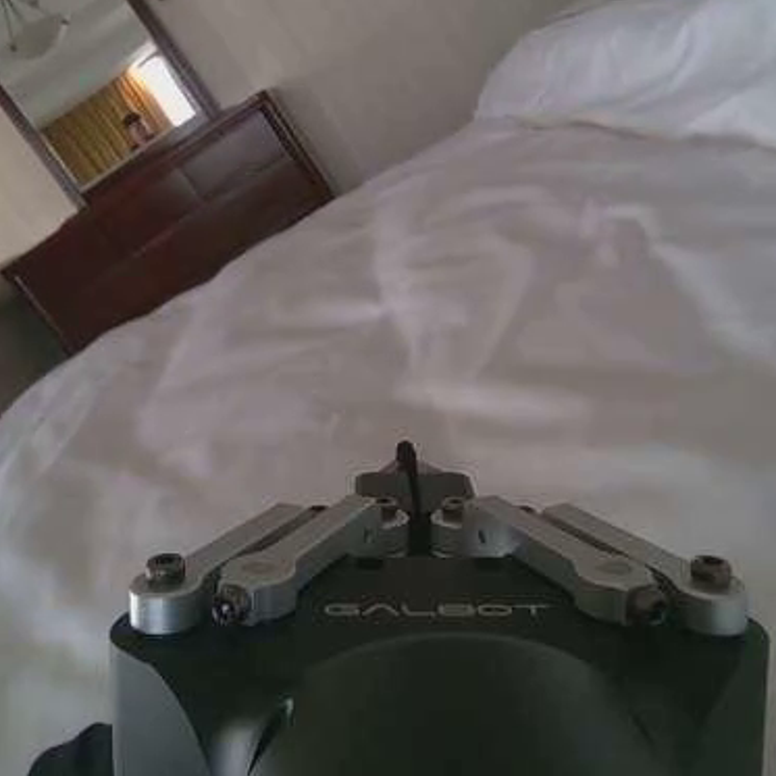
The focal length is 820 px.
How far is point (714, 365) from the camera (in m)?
0.34
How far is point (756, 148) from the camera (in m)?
0.54
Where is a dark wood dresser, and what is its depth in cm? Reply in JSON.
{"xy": [234, 179], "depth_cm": 290.2}
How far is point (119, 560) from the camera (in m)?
0.52
